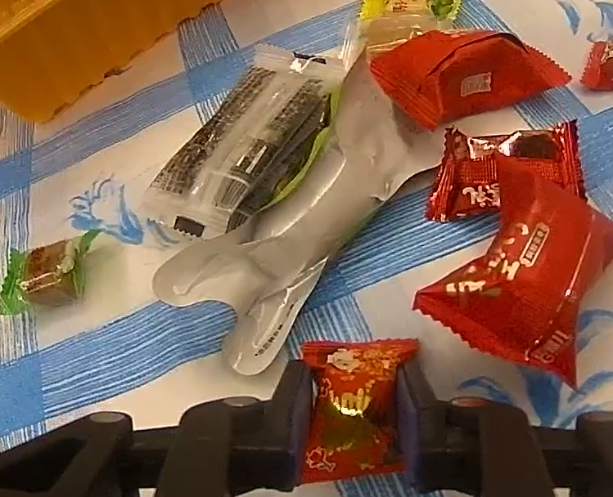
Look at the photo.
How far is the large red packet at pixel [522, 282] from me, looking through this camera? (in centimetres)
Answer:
14.7 centimetres
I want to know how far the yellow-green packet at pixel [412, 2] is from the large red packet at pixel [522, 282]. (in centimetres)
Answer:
15.5 centimetres
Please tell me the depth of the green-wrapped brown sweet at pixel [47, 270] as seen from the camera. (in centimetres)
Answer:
21.1 centimetres
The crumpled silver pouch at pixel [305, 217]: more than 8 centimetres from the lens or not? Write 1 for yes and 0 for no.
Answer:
1
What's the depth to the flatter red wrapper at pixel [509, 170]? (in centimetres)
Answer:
17.7 centimetres
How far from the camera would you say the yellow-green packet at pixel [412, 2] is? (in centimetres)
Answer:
24.9 centimetres
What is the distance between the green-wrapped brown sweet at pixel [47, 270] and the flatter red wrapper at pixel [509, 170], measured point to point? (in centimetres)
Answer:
16.4 centimetres
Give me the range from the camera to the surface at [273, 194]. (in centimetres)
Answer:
19.3 centimetres
